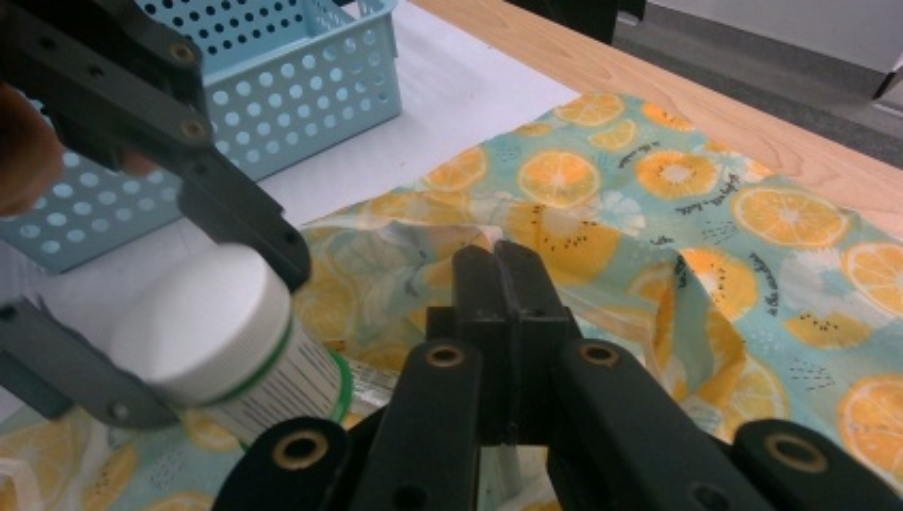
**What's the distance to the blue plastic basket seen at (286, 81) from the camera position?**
29.7 cm

